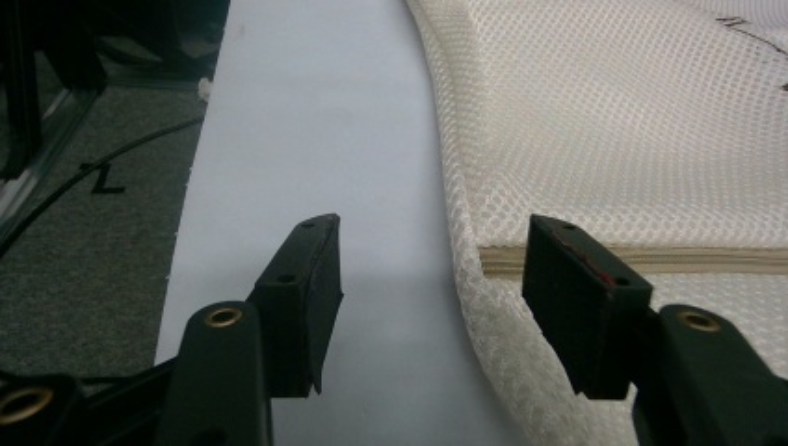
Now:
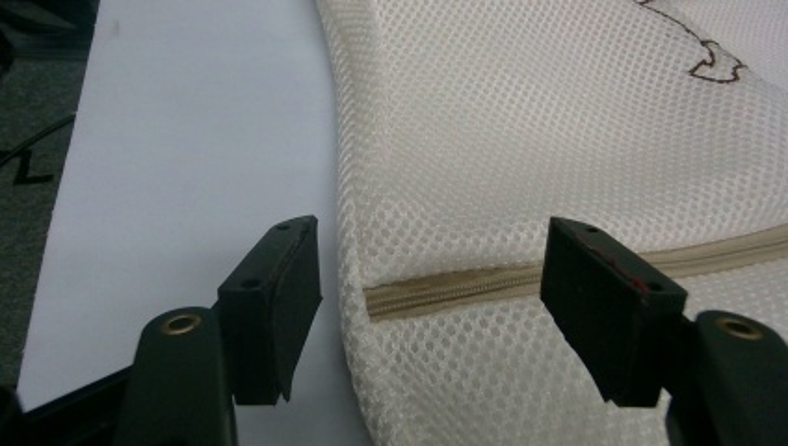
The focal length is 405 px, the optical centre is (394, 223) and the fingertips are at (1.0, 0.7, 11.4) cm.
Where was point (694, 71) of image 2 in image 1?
[786, 86]
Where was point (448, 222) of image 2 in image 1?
[552, 198]
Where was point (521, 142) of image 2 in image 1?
[612, 141]
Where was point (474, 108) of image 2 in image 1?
[566, 110]
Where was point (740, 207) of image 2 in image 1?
out of view
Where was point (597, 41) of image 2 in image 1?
[682, 58]
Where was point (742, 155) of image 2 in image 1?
out of view
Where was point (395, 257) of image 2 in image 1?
[506, 222]
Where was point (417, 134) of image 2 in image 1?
[514, 127]
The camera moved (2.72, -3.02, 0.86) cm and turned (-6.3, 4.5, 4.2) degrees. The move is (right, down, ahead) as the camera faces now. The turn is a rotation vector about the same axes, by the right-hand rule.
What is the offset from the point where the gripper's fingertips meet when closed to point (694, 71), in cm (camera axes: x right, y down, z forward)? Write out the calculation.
In image 1: (786, 86)
Lens distortion: small
Corrected for the turn = (786, 86) rotated by (6.3, -4.5, -4.2) degrees = (733, 19)
Disparity in y = 19 - 71 = -52 px
Pixels from centre = 19 - 223 = -204 px
Depth = (focal length * move down - pixels from centre * move ahead) / disparity = (405 * (-3.02) - (-204) * 0.86) / (-52) = (-1223.1 - (-175.44)) / (-52) = -1047.66 / (-52) = 20.1 cm
Right of the camera ~ 15.1 cm
Down from the camera ~ -7.6 cm
Offset = (right, down, depth) - fingertips = (15.1, -7.6, 20.1) - (1.0, 0.7, 11.4) = (14.1, -8.3, 8.7) cm
Between the fingers? no
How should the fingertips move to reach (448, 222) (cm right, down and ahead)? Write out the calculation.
In image 1: (552, 198)
Lens distortion: small
Corrected for the turn = (552, 198) rotated by (6.3, -4.5, -4.2) degrees = (515, 144)
Disparity in y = 144 - 222 = -78 px
Pixels from centre = 144 - 223 = -79 px
Depth = (focal length * move down - pixels from centre * move ahead) / disparity = (405 * (-3.02) - (-79) * 0.86) / (-78) = (-1223.1 - (-67.94)) / (-78) = -1155.16 / (-78) = 14.8 cm
Right of the camera = (x - centre x) * depth / focal length = (448 - 394) * 14.8 / 405 = 2.0 cm
Down from the camera = (y - centre y) * depth / focal length = (222 - 223) * 14.8 / 405 = 0.0 cm
Offset = (right, down, depth) - fingertips = (2.0, 0.0, 14.8) - (1.0, 0.7, 11.4) = (1.0, -0.7, 3.4) cm
Between the fingers? no
